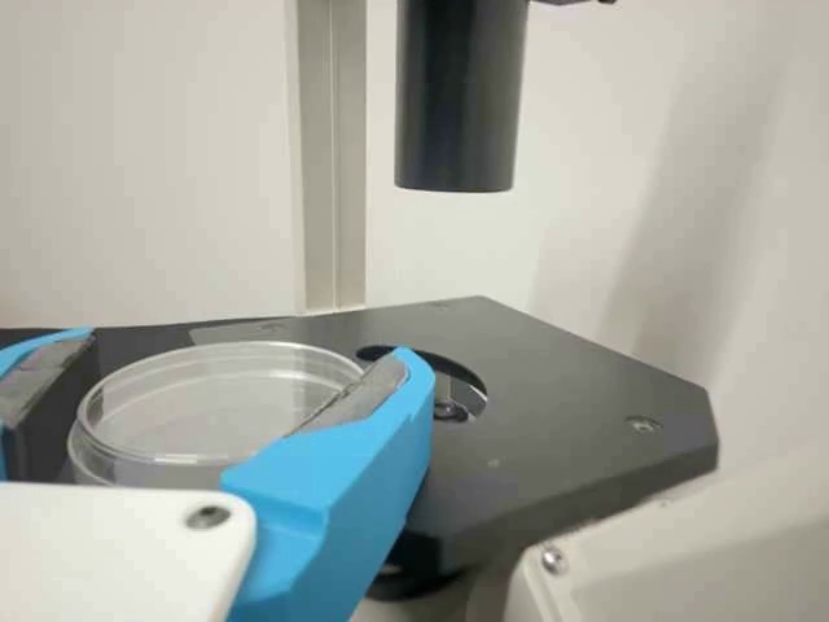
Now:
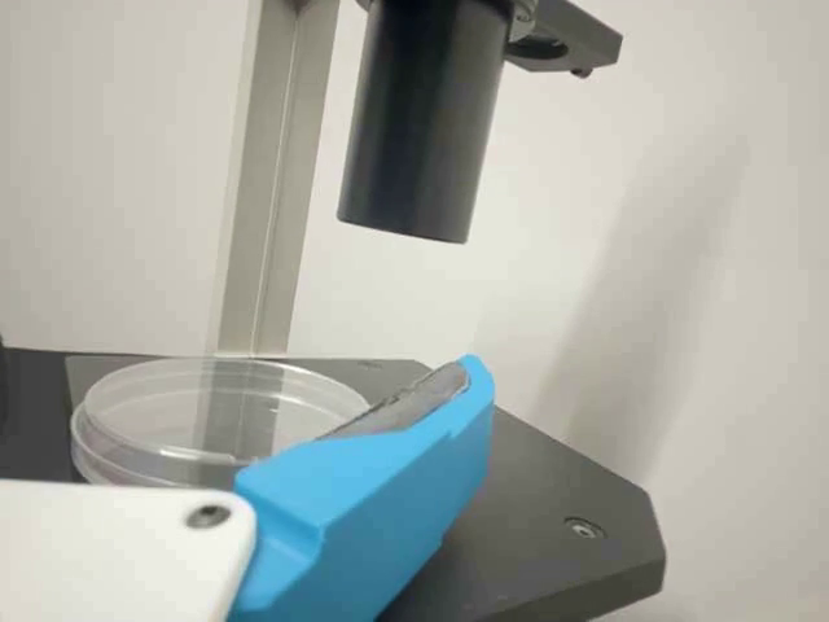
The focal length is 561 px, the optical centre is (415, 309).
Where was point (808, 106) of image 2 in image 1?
out of view
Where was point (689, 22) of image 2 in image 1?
out of view
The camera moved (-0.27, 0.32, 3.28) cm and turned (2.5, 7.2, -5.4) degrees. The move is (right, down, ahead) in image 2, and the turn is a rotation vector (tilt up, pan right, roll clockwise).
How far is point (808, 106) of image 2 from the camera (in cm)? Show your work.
Match in image 1: out of view, so can't triangulate
Estimated depth ~ 23.0 cm
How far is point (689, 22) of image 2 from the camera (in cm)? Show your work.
Match in image 1: out of view, so can't triangulate
Estimated depth ~ 27.2 cm
